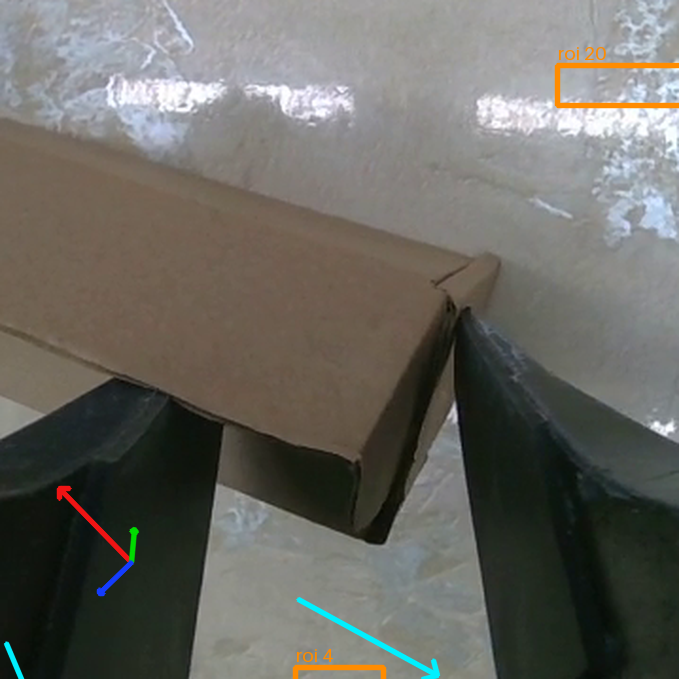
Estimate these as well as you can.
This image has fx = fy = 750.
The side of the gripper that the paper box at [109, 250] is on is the left.
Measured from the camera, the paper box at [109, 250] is 0.134 metres away.
